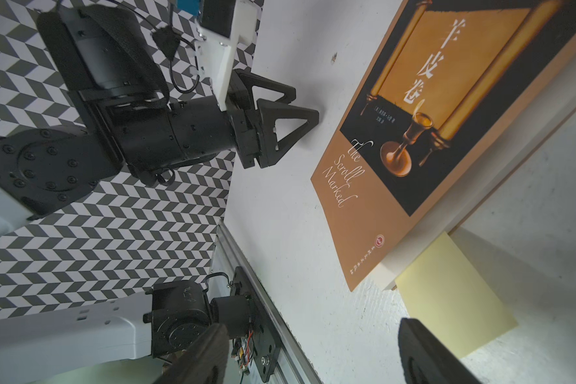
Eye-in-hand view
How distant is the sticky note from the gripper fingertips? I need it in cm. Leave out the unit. 10.9
